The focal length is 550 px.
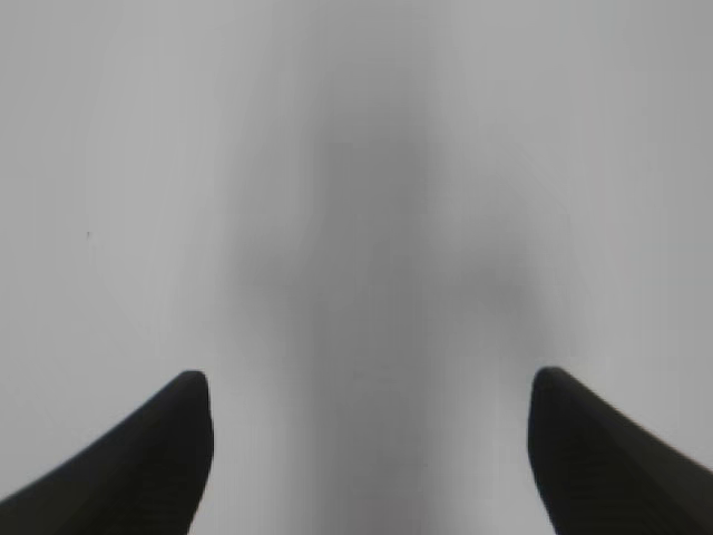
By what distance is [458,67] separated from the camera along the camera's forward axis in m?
0.23

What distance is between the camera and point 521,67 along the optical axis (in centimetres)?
22.8

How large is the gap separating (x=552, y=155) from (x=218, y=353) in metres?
0.17

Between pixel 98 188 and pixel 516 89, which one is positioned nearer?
pixel 516 89

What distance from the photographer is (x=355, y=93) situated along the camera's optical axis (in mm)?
247

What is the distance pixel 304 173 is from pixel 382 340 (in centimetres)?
8.3

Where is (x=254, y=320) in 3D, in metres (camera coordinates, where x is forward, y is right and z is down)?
(0.251, -0.047, 0.033)

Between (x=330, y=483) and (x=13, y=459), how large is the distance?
16.9 centimetres

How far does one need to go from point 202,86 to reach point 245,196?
0.200ft

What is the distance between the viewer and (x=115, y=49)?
28.7 centimetres

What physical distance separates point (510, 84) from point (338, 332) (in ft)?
0.42

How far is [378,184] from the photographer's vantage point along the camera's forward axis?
241mm

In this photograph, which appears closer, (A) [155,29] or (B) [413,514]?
(B) [413,514]

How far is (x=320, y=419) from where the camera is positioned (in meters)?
0.24

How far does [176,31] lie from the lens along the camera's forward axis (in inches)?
10.92

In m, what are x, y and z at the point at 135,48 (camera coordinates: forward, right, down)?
(0.283, -0.113, -0.103)

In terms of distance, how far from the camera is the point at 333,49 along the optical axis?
0.25 metres

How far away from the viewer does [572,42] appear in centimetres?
22.3

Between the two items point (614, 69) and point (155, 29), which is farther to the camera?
point (155, 29)

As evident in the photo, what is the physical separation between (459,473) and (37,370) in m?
0.21

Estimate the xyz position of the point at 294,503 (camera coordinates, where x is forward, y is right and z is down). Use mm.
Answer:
(239, -27, 110)
